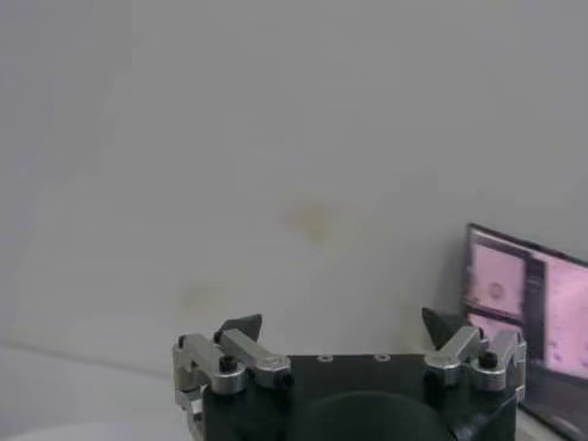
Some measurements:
| depth of the point at (212, 36) | 69 cm |
| the point at (120, 188) camera range | 67 cm |
| the point at (236, 158) depth | 69 cm |
| the point at (77, 28) camera range | 67 cm |
